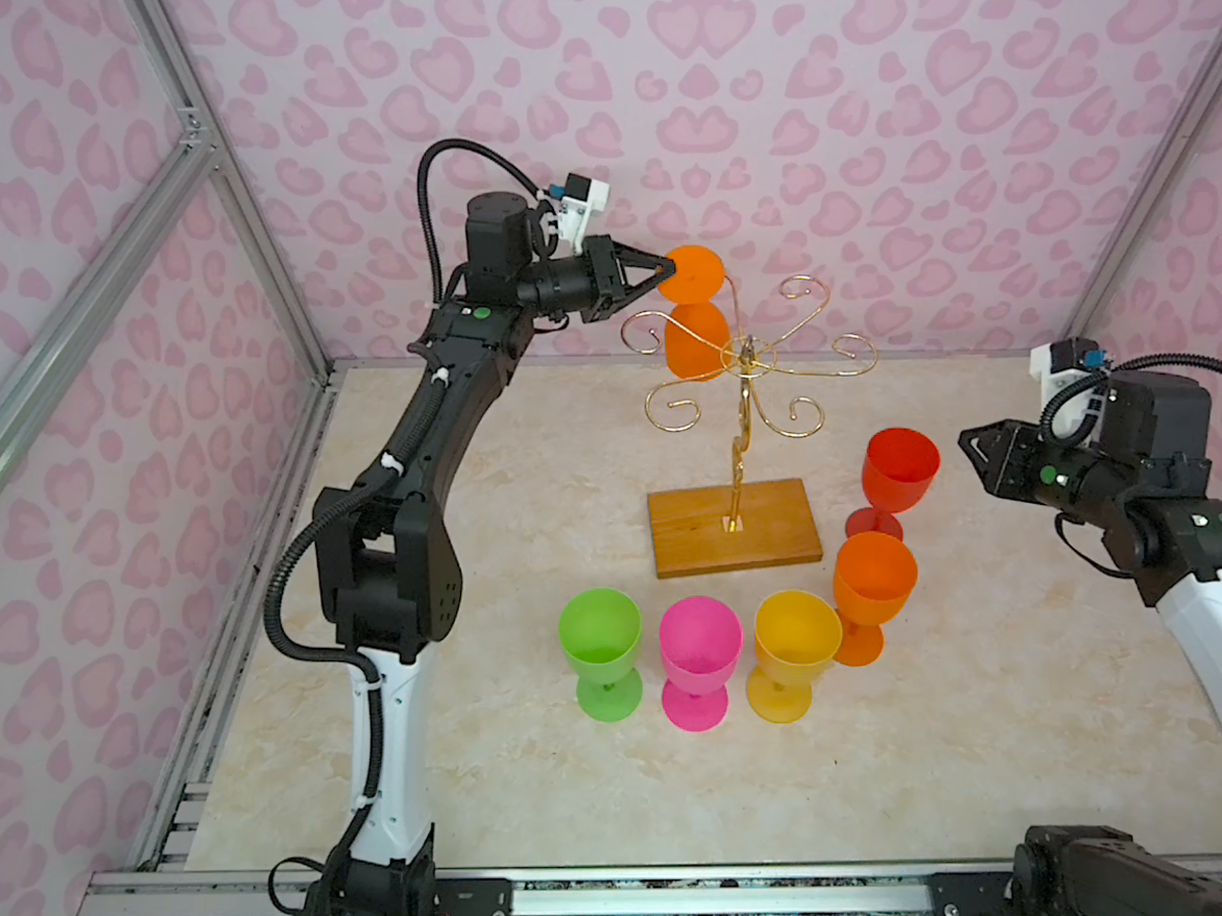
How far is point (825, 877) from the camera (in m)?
0.777
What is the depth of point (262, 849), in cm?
80.2
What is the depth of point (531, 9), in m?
0.872
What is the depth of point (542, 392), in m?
1.200
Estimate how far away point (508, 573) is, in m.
0.996
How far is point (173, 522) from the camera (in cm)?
92.0
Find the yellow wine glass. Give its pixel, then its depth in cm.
(798, 633), 80.4 cm
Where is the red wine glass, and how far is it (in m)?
(900, 467), 0.905 m
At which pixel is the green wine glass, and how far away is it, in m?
(600, 630), 0.829 m
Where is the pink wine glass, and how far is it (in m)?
(702, 635), 0.821 m
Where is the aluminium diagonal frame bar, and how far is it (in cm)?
(20, 392), 66.3 cm
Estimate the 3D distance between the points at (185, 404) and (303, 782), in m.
0.461
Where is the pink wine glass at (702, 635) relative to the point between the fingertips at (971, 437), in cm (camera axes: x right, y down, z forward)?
-26.1, 20.9, 5.1
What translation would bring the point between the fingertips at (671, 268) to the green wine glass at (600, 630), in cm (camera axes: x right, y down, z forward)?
-7.6, 38.7, -1.2
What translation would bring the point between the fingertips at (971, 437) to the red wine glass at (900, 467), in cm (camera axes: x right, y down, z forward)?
-2.7, 3.7, 13.5
